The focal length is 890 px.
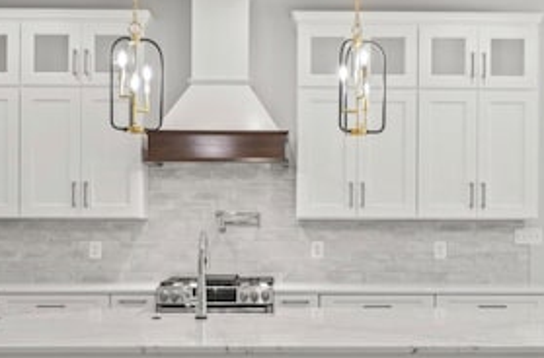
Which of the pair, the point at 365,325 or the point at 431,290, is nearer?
the point at 365,325

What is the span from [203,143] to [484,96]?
1.84 meters

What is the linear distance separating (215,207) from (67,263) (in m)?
1.07

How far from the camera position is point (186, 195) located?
238 inches

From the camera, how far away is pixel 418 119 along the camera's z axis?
5.75 meters

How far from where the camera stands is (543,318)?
3640mm

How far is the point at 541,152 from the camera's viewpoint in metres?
5.98

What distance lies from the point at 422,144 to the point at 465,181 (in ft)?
1.21

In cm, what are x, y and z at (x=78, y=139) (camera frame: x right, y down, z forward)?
(-123, -25, 578)

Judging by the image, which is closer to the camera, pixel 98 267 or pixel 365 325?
pixel 365 325

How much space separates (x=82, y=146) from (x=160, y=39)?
3.04 feet

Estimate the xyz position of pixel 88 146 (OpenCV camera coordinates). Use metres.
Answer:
(-1.17, -0.20, 5.78)

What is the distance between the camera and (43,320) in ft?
11.9

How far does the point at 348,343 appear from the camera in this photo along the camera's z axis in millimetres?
2935

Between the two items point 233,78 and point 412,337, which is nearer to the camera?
point 412,337

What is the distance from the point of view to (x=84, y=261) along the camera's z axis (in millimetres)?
6046

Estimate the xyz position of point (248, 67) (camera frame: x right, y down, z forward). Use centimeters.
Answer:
(-15, -73, 588)

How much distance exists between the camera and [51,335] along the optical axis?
3.15m

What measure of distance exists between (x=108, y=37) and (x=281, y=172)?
1.42 m

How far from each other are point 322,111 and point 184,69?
100cm

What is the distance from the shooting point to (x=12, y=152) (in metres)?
5.78
